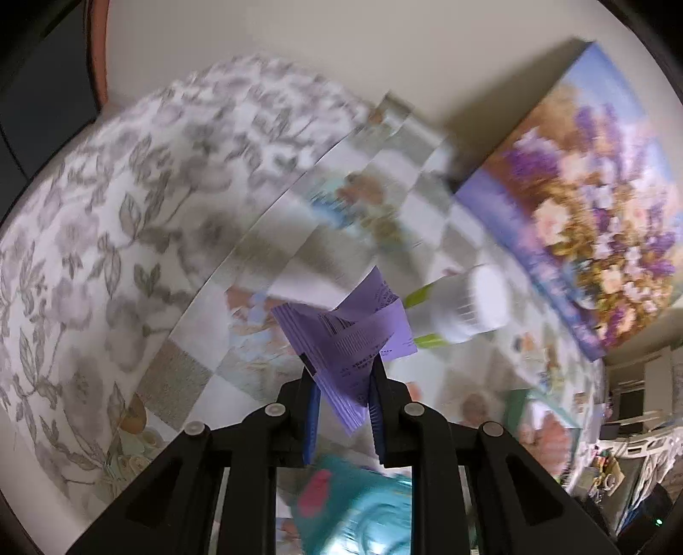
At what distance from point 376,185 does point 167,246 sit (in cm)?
25.5

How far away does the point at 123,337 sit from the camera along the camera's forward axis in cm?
16.9

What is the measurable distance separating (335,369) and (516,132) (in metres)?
0.389

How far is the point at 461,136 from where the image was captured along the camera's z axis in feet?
1.246

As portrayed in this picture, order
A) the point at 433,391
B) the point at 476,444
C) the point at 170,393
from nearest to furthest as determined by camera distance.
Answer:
1. the point at 476,444
2. the point at 170,393
3. the point at 433,391

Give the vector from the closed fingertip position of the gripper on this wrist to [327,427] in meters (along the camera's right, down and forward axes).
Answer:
(-0.011, 0.083, 0.080)

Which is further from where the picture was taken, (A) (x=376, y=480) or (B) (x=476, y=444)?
(A) (x=376, y=480)

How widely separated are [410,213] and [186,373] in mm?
310

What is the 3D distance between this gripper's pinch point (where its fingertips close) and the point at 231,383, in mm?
117

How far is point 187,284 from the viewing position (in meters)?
0.204

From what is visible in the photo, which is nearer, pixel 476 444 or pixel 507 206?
pixel 476 444

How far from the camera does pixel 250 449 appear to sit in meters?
0.057

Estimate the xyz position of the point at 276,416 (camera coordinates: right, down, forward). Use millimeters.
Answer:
(-20, 38, 73)

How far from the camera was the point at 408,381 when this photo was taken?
0.249 meters

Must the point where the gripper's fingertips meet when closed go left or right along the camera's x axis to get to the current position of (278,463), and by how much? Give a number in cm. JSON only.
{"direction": "left", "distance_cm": 1.8}

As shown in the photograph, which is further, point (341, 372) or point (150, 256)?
point (150, 256)

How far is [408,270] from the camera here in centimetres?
29.0

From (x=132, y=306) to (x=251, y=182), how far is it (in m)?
0.176

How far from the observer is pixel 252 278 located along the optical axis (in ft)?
0.745

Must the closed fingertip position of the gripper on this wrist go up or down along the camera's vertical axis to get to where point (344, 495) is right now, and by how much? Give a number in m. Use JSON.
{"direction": "down", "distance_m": 0.088}

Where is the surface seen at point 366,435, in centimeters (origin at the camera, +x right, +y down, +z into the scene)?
(2.5, 13.3, 21.8)

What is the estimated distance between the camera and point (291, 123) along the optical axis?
0.305 metres

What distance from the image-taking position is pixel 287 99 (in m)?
0.321

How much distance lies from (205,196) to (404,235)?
231 mm

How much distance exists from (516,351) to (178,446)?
410mm

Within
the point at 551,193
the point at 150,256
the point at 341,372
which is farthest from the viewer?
the point at 551,193

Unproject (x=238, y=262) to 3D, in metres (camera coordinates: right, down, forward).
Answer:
(-0.093, -0.028, 0.227)
